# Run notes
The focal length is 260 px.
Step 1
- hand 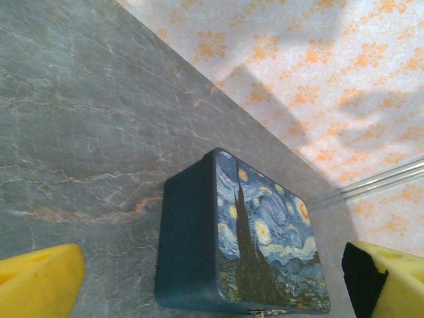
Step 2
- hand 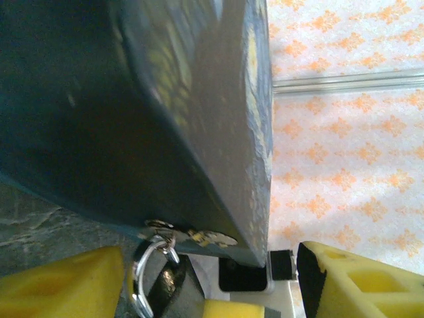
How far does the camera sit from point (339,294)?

About 2.4 inches

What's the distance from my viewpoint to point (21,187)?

About 3.4 inches

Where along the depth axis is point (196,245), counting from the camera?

About 4.3 inches

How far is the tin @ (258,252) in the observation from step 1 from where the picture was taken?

About 8.5 inches

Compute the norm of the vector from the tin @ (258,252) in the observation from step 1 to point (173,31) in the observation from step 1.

About 14.3 inches

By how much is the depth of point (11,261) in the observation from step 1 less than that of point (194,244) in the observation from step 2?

1.2 inches

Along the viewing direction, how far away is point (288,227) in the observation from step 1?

About 10.8 inches

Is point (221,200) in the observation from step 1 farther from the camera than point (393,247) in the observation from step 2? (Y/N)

N

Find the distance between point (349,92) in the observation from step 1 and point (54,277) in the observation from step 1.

About 22.8 inches

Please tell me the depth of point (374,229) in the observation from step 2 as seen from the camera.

About 23.7 inches

